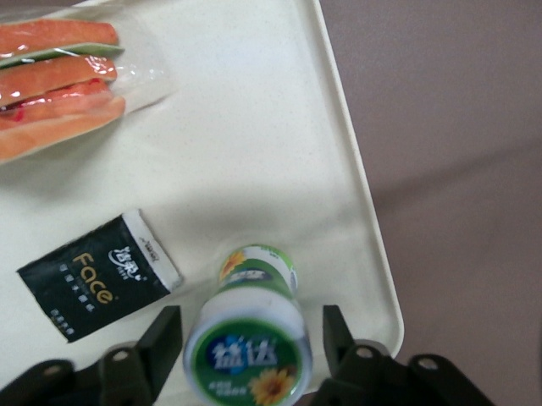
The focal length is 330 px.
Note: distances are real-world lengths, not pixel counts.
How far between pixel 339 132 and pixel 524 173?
12.1cm

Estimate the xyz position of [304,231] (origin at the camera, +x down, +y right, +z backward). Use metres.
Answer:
(0.018, 0.019, -0.207)

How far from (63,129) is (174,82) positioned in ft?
0.221

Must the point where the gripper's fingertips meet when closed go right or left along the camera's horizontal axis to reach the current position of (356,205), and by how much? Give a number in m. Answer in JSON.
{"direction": "right", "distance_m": 0.061}

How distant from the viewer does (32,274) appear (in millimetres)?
183

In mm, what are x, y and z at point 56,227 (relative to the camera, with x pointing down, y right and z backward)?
(15, -140, -207)

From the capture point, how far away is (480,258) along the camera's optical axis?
0.700 ft

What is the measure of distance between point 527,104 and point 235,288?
0.663 ft

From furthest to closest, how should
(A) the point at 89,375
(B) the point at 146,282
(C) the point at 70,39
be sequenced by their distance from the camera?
(B) the point at 146,282, (C) the point at 70,39, (A) the point at 89,375

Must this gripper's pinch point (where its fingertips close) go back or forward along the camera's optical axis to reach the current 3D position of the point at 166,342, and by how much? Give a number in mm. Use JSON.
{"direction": "back", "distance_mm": 28}

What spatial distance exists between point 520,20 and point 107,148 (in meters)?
0.253

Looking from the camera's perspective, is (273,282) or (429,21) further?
(429,21)

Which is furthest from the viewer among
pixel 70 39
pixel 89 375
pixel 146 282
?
pixel 146 282

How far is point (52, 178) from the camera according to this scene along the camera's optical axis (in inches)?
7.90

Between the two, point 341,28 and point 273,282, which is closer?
point 273,282

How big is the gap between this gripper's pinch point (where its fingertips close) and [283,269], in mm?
42

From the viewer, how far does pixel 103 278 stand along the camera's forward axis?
0.184m

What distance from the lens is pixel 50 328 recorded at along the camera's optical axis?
0.221m

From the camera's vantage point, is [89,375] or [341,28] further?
[341,28]

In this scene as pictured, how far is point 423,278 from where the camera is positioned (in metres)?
0.216

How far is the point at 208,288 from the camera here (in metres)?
0.214

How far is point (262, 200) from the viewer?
0.203 metres

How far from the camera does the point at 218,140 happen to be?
0.645 feet

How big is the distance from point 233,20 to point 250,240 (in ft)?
0.427

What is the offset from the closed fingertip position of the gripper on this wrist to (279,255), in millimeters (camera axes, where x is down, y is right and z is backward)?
(-21, 12, -47)

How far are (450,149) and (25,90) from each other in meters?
0.222

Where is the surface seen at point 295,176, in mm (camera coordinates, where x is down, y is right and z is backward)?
(-17, 12, -200)
